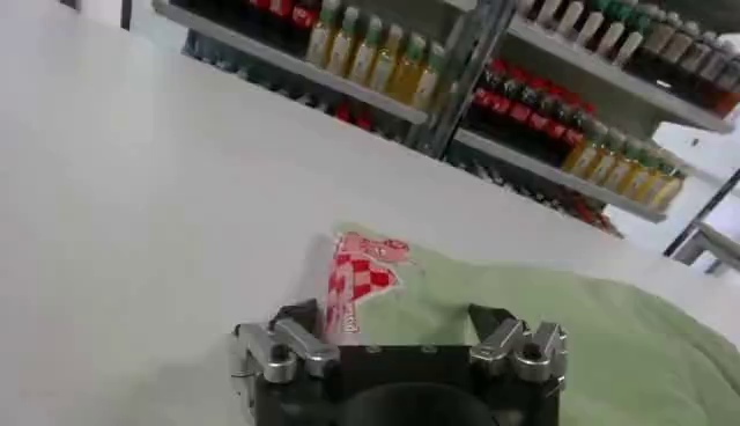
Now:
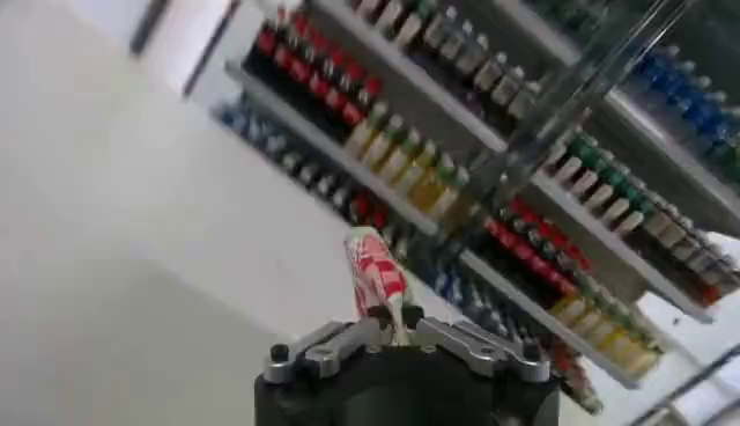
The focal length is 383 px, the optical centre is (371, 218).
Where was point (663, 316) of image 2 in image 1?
[680, 140]
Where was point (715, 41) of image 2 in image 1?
out of view
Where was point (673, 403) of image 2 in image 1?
[702, 220]
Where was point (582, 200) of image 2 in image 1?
[572, 37]
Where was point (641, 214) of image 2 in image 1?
[639, 34]
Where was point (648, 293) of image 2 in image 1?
[662, 122]
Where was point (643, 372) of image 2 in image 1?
[668, 201]
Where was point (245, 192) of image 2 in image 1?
[183, 93]
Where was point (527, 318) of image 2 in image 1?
[541, 182]
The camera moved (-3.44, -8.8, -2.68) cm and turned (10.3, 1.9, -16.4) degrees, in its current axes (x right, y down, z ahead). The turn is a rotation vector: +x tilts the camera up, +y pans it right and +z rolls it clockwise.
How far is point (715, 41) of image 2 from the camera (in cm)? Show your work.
Match in image 1: out of view, so can't triangulate
Depth by eye ≈ 132.0 cm
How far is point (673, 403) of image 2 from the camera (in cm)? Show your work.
Match in image 1: (702, 220)
Lens distortion: small
With the camera's turn undone = (702, 220) rotated by (-10.3, -1.9, 16.4) degrees = (669, 381)
Parallax in y = 381 − 403 = -22 px
Pixels from centre = 381 − 218 = 163 px
Depth = (focal length × move down − pixels from centre × move ahead) ÷ parallax = (383 × (-8.8) − 163 × (-2.68)) ÷ (-22) = (-3370.4 − (-436.84)) ÷ (-22) = -2933.56 ÷ (-22) = 133.3 cm
